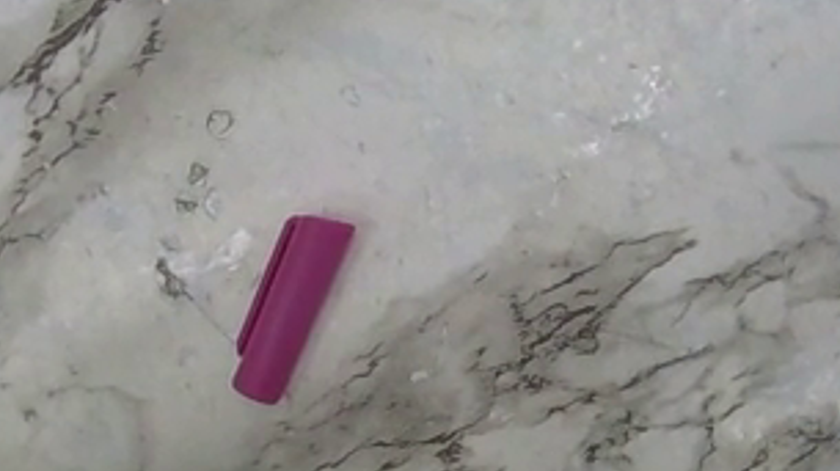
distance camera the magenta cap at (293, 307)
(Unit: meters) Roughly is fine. Close to 0.23 meters.
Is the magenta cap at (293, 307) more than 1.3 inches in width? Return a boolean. False
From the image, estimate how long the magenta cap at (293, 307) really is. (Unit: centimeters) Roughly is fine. About 4 centimeters.
